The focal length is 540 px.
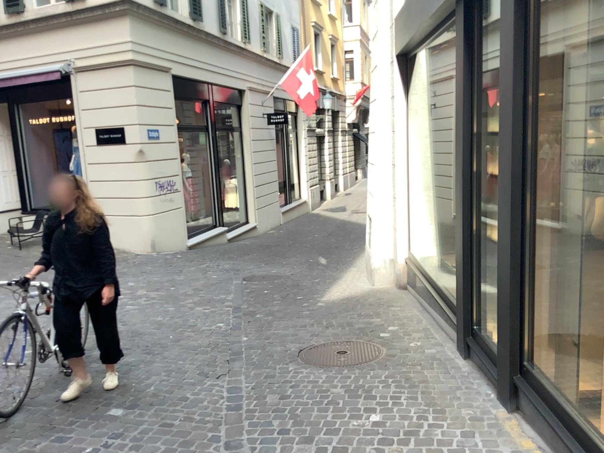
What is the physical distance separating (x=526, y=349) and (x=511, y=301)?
0.99 ft

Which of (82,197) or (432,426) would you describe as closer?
(432,426)

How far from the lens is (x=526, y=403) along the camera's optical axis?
307 cm

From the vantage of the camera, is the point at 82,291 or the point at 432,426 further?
the point at 82,291

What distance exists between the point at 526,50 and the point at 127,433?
3.18 meters

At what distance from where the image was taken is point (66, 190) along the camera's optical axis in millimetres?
3782

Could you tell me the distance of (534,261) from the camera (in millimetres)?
3100

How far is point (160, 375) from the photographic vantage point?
4.25 m

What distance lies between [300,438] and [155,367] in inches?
71.0

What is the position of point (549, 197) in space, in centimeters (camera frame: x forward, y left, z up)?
(311, -143, 17)

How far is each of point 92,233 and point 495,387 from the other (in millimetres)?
2892

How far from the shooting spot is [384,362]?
4284 mm

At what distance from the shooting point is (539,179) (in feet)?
10.0

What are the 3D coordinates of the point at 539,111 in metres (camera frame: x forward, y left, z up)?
(3.01, -1.32, 0.64)

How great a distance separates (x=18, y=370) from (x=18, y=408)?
29.1 inches

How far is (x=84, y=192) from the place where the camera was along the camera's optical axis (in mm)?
3825

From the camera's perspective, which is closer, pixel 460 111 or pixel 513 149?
pixel 513 149

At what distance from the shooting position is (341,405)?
3497mm

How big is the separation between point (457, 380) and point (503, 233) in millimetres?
1273

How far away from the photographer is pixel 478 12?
3.80 metres

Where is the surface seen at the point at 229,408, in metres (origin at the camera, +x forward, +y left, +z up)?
(3.60, 0.49, -1.22)
